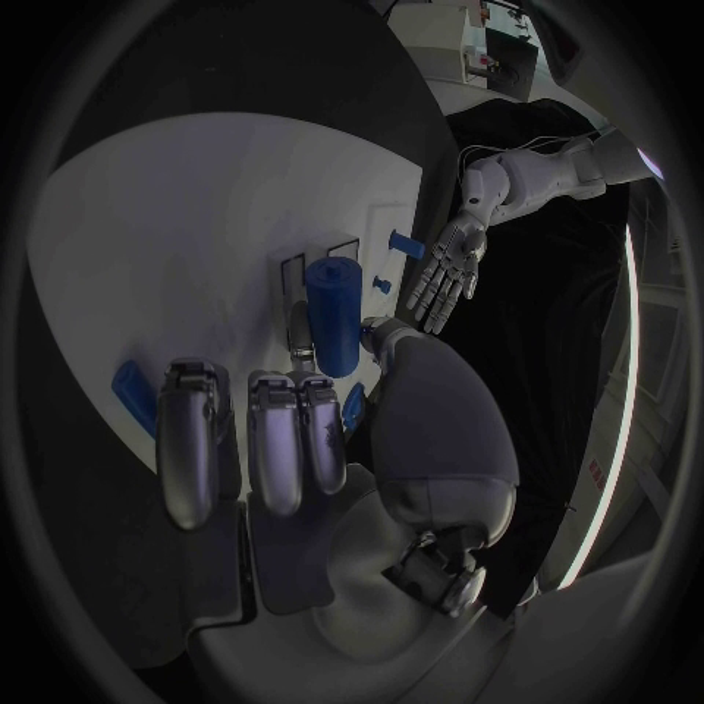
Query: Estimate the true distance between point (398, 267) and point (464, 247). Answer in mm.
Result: About 135 millimeters
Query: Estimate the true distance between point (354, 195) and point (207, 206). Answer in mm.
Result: About 118 millimeters
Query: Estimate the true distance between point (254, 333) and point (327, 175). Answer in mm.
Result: About 99 millimeters
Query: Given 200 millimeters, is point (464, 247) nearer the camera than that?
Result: No
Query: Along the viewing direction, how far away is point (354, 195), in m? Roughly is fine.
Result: About 0.15 meters
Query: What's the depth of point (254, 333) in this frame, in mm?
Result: About 118 millimeters
